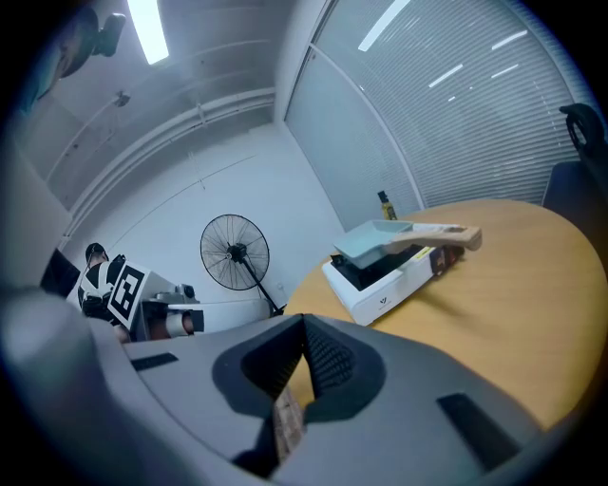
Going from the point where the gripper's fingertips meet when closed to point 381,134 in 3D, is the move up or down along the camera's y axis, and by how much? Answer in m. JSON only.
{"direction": "up", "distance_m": 0.817}

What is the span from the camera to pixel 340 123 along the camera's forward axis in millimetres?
1020

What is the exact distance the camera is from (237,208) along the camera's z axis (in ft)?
5.491

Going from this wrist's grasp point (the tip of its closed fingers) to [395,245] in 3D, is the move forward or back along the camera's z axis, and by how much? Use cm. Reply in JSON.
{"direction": "forward", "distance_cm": 11.0}

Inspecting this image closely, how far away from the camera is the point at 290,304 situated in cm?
52.3

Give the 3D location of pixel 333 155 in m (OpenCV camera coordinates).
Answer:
(0.299, -0.895, 1.321)

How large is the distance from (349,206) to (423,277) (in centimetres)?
144.8

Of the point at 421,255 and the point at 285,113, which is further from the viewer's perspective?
the point at 285,113

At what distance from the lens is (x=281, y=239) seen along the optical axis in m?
1.802

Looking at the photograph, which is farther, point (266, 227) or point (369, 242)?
point (266, 227)

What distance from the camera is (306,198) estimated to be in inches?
73.93

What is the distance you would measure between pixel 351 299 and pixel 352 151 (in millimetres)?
1291

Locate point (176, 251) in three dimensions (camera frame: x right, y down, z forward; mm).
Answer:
(-1595, 105, 1435)

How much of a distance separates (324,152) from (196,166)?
1673 millimetres

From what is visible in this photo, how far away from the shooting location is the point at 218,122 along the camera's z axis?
1.500 metres

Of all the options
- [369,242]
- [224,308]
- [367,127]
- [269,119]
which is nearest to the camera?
[224,308]

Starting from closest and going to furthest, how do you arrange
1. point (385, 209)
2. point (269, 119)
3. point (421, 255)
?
point (421, 255) → point (385, 209) → point (269, 119)

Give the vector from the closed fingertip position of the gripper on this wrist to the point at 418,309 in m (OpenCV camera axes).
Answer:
(0.223, 0.075, 0.110)

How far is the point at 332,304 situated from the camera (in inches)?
15.30

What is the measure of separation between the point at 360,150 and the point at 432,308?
124.1cm

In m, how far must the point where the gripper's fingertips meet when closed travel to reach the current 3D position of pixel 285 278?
1.766

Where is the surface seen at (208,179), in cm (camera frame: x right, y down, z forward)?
(-124.8, -81.7, 157.7)

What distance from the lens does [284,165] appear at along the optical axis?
1.828 m

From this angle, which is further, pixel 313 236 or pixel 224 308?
pixel 313 236

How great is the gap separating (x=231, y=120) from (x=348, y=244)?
2.441 m

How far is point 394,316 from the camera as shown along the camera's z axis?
236mm

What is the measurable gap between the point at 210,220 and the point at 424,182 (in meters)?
2.123
